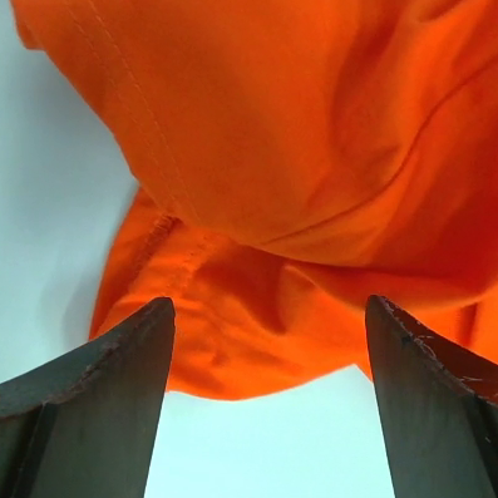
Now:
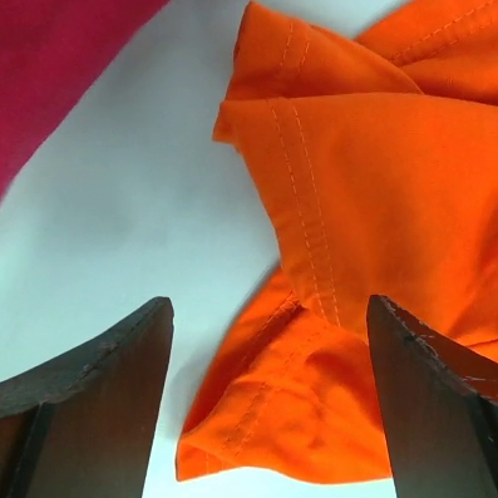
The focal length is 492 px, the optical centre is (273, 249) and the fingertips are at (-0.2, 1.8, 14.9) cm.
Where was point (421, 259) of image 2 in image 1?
[266, 140]
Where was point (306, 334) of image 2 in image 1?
[188, 248]
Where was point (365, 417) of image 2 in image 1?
[258, 322]
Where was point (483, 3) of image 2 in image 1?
out of view
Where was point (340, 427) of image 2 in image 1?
[238, 338]
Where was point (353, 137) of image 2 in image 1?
[161, 19]
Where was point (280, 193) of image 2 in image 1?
[98, 89]
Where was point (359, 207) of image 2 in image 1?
[187, 94]
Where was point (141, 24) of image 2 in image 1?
out of view
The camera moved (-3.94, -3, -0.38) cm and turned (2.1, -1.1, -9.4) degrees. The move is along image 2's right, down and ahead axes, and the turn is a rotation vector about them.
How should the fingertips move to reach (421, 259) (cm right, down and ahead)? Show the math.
In image 1: (266, 140)
Lens distortion: small
Corrected for the turn = (266, 140) rotated by (-2.1, 1.1, 9.4) degrees = (292, 160)
Parallax in x = 292 - 421 = -129 px
Pixels from centre = 292 - 273 = 19 px
Depth = (focal length * move right - pixels from centre * move ahead) / parallax = (492 * (-3.94) - 19 * (-0.38)) / (-129) = (-1938.48 - (-7.22)) / (-129) = -1931.26 / (-129) = 15.0 cm
Right of the camera = (x - centre x) * depth / focal length = (421 - 273) * 15.0 / 492 = 4.5 cm
Down from the camera = (y - centre y) * depth / focal length = (259 - 249) * 15.0 / 492 = 0.3 cm
From the fingertips = (right, down, depth) - fingertips = (4.5, 0.3, 15.0) - (-0.2, 1.8, 14.9) = (4.7, -1.5, 0.1) cm
Between the fingers? maybe
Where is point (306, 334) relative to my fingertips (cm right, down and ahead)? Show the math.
In image 1: (188, 248)
Lens distortion: small
Corrected for the turn = (188, 248) rotated by (-2.1, 1.1, 9.4) degrees = (197, 253)
Parallax in x = 197 - 306 = -109 px
Pixels from centre = 197 - 273 = -76 px
Depth = (focal length * move right - pixels from centre * move ahead) / parallax = (492 * (-3.94) - (-76) * (-0.38)) / (-109) = (-1938.48 - 28.88) / (-109) = -1967.36 / (-109) = 18.0 cm
Right of the camera = (x - centre x) * depth / focal length = (306 - 273) * 18.0 / 492 = 1.2 cm
Down from the camera = (y - centre y) * depth / focal length = (334 - 249) * 18.0 / 492 = 3.1 cm
From the fingertips = (right, down, depth) - fingertips = (1.2, 3.1, 18.0) - (-0.2, 1.8, 14.9) = (1.4, 1.3, 3.1) cm
Between the fingers? no
